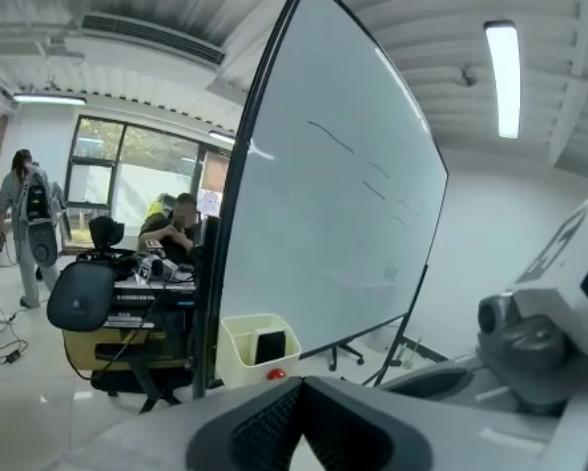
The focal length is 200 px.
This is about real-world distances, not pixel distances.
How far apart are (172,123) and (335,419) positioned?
434.1cm

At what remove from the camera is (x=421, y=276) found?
955 millimetres

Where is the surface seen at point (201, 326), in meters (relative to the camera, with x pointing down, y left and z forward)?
(0.142, 0.150, 0.281)

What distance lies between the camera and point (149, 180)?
10.450 feet

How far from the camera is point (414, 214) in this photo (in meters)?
0.722

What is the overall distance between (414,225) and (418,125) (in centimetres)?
37.8

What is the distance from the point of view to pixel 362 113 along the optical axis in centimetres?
43.5

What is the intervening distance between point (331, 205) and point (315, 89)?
0.755ft

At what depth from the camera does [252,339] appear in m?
0.286

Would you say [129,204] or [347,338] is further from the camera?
[129,204]

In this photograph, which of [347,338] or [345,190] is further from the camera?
[347,338]

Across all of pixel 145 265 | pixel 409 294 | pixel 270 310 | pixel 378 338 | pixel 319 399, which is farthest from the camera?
pixel 378 338

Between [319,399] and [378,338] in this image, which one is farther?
[378,338]

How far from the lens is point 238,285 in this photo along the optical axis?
0.325 meters

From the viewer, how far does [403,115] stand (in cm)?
55.9

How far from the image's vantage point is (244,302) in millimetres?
336

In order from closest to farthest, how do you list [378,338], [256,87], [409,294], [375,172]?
[256,87]
[375,172]
[409,294]
[378,338]

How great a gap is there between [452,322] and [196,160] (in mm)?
4791

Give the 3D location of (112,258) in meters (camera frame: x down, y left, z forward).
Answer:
(0.066, 0.740, 0.651)

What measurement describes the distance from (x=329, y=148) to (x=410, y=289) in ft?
2.705

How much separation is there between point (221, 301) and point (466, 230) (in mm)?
2633

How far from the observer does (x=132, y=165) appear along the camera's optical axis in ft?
9.717

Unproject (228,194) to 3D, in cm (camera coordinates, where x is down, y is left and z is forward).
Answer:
(-6.1, 9.6, 29.0)
